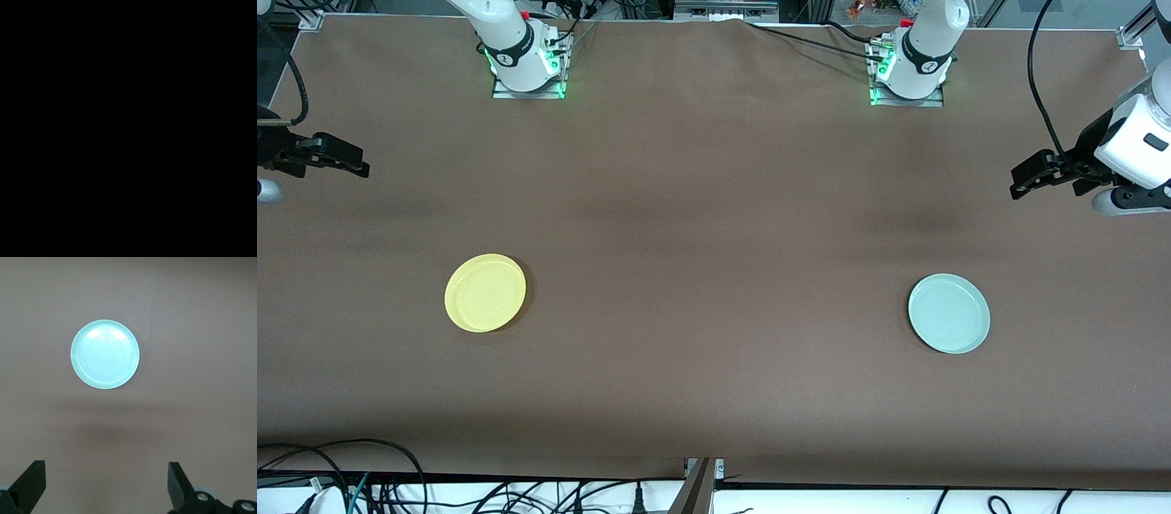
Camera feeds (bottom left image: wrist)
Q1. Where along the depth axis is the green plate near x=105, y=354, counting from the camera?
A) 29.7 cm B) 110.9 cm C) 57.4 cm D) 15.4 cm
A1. C

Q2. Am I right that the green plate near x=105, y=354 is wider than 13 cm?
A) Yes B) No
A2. A

